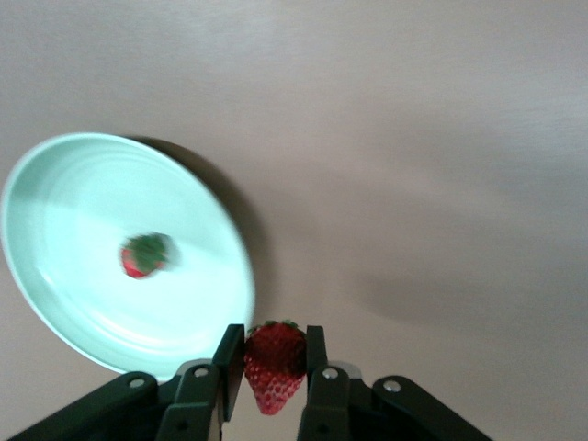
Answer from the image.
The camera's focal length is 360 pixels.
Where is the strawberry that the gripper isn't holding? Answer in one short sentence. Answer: It is on the plate.
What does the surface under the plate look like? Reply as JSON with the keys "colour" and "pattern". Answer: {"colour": "greyish beige", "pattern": "plain"}
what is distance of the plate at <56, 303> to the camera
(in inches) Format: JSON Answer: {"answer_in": 11.6}
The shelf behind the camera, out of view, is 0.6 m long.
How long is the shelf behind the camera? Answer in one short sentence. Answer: The shelf behind the camera is 0.6 m long.
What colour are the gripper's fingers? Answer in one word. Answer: Black
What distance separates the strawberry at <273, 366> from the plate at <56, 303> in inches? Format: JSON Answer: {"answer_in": 9.6}
